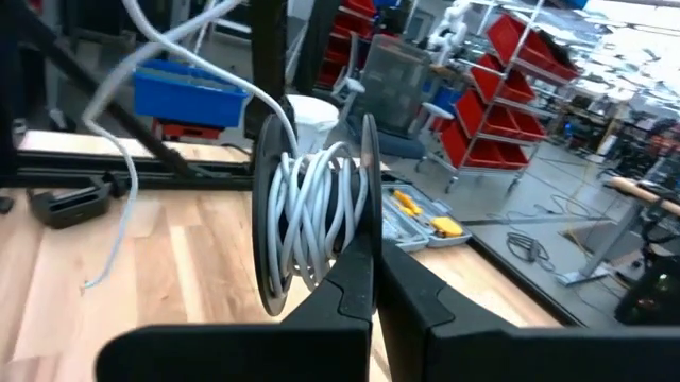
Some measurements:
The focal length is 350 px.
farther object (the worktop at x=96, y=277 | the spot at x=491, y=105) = The spot at x=491, y=105
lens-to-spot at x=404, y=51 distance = 248 centimetres
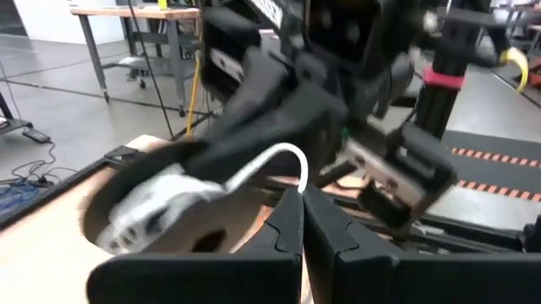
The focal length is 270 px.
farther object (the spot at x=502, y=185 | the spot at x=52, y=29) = The spot at x=52, y=29
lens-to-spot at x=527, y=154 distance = 228 centimetres
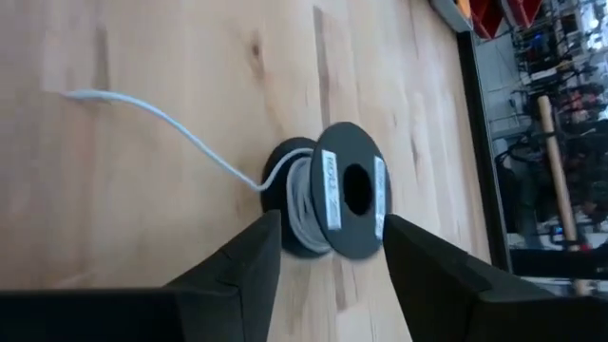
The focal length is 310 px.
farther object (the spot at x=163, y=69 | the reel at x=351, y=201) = The reel at x=351, y=201
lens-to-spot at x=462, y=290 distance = 6 centimetres
